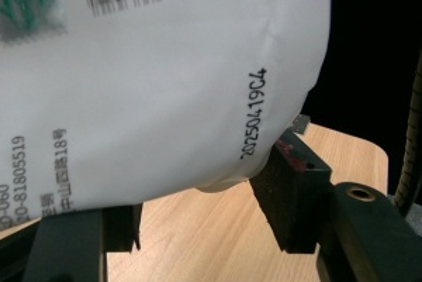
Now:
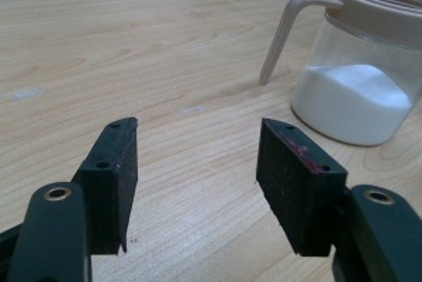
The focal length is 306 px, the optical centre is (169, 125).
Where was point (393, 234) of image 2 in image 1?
on the gripper
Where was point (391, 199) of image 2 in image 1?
on the gripper
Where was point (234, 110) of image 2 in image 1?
out of view
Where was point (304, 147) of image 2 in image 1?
on the gripper
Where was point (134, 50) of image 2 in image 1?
out of view
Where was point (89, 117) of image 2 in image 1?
out of view
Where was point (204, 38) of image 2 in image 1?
out of view
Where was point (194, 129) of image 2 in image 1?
out of view
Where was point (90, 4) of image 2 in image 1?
out of view
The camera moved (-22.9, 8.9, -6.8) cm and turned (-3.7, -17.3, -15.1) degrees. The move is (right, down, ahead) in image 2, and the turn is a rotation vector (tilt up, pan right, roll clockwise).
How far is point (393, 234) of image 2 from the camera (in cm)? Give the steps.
In image 1: it moves with the camera, so can't triangulate
Estimated depth: about 5.5 cm
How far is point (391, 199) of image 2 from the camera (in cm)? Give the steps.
In image 1: it moves with the camera, so can't triangulate
Estimated depth: about 6.5 cm
